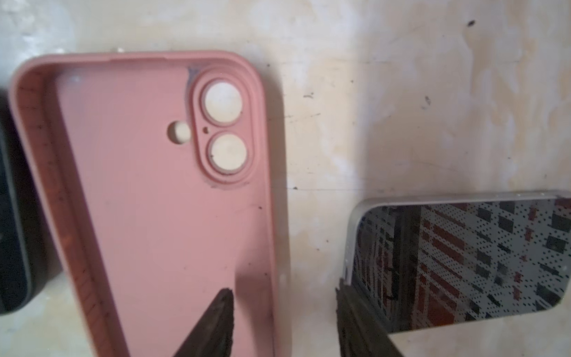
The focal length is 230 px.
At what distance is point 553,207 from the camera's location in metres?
0.13

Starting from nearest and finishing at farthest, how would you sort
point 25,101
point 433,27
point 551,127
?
point 25,101
point 433,27
point 551,127

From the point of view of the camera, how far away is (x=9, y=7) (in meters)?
0.07

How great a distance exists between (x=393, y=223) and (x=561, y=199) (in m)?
0.10

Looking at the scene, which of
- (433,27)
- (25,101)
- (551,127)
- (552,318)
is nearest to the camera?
(25,101)

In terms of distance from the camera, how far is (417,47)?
0.10 meters

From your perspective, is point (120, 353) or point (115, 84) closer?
point (115, 84)

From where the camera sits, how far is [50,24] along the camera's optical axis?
0.07 meters

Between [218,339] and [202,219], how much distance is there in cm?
4.1

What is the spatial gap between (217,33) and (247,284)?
0.324ft

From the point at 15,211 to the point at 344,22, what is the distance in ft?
0.43

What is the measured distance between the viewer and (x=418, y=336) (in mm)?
144

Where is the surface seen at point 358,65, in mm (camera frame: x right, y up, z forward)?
(30, 43, 95)

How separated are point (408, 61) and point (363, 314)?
3.73 inches

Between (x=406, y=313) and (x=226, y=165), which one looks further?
(x=406, y=313)

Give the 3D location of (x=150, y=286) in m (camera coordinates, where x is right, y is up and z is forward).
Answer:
(-0.058, -0.043, 0.100)

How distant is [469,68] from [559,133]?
0.239ft

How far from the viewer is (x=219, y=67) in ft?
0.28

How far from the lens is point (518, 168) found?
0.13 metres

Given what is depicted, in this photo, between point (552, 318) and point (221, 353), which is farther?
point (552, 318)

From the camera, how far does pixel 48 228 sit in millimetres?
85

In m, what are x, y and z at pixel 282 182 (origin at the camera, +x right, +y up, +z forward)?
(-0.001, -0.002, 0.101)

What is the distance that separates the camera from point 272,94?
9.0 cm
